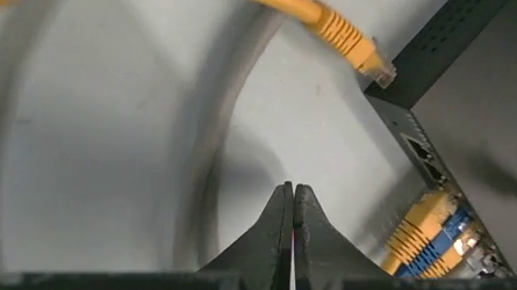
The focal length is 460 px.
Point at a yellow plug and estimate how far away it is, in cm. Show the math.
Location: (426, 216)
Endpoints: (402, 220), (429, 243)
Apparent span = sqrt((429 - 402)^2 + (243 - 220)^2) = 35 px
True span ≈ 1.6 cm
Distance = focal length * true span / apparent span = 460 * 1.6 / 35 = 21.0 cm
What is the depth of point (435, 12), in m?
0.19
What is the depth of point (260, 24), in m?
0.15
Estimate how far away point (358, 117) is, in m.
0.18
